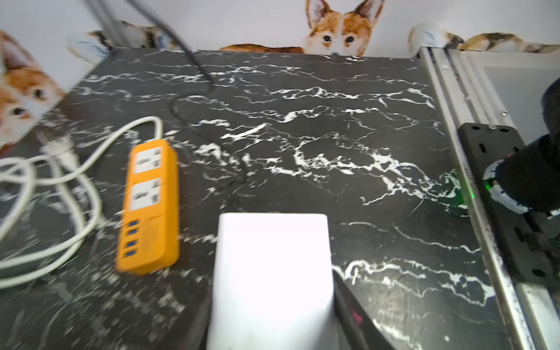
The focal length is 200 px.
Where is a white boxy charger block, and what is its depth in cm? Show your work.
Pixel: (273, 273)
Opposite edges: (213, 281), (333, 281)
Apparent size = 333 - 213 = 120 px
True size ~ 4.5 cm
Distance from the camera = focal length * true size / apparent size = 200 * 4.5 / 120 = 7.5 cm
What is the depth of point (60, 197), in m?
0.279
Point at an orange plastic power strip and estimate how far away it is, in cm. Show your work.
Pixel: (149, 206)
Opposite edges: (146, 274), (161, 137)
Apparent size = sqrt((161 - 146)**2 + (274 - 137)**2) = 138 px
True size ~ 16.6 cm
Distance from the camera = focal length * true size / apparent size = 200 * 16.6 / 138 = 24.1 cm
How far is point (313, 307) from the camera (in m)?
0.071
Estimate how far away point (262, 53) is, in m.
0.433
